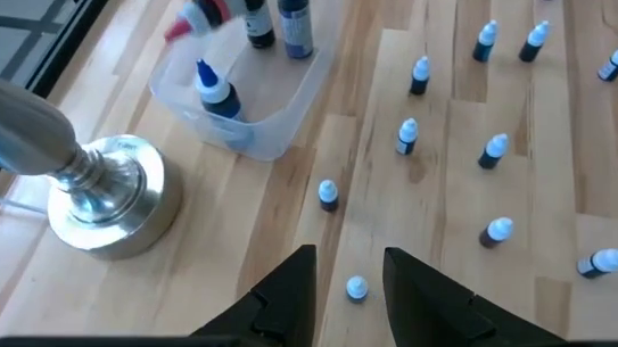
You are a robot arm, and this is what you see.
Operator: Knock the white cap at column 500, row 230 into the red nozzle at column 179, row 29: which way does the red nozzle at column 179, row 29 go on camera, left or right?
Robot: left
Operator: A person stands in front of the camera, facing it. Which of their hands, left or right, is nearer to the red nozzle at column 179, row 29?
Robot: right
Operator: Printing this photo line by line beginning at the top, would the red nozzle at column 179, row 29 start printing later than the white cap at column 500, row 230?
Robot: no
